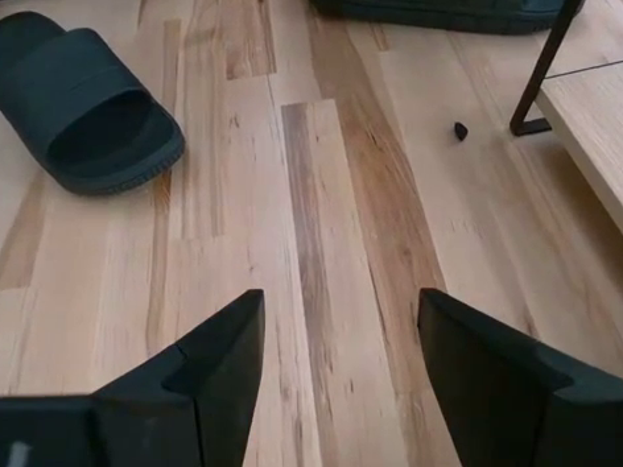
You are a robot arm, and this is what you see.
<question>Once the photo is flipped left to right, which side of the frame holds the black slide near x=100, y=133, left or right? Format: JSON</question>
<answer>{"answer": "right"}</answer>
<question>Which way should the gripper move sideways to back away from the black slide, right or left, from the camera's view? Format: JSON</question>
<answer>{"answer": "right"}</answer>
